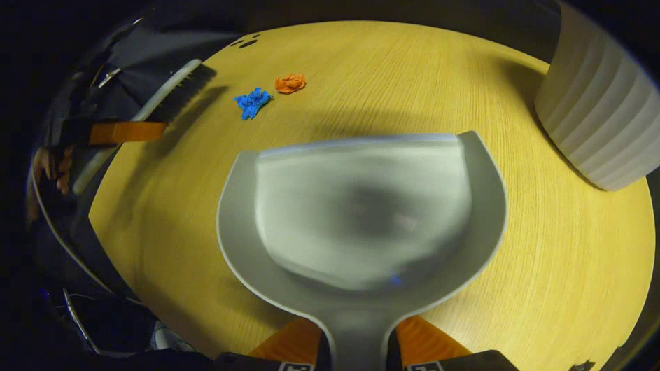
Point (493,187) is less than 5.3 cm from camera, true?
Nope

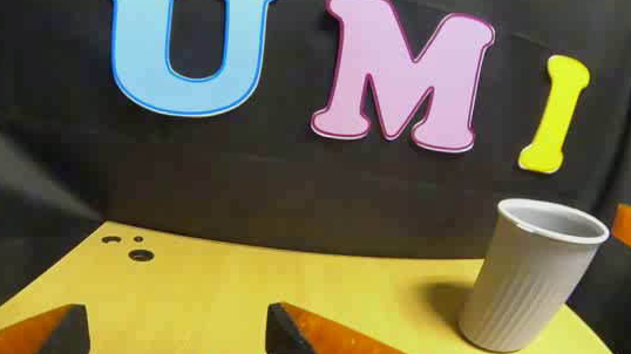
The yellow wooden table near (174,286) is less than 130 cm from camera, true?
Yep

